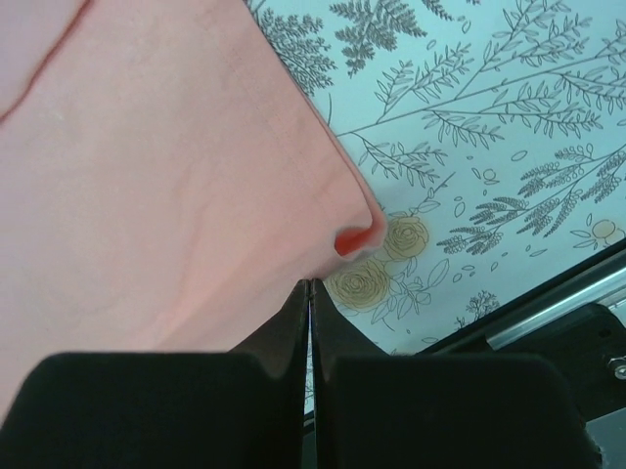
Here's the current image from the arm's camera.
Along the viewing direction, how far away is the surface at (432, 44) (centimeters)? Digits only.
Answer: 18
Find the distance between the surface at (505, 314) and the camera. (Unit: centimeters) Digits only.
Answer: 23
Distance between the surface at (60, 188) and the surface at (505, 314) please
(Unit: centimeters) Digits only.
Answer: 29
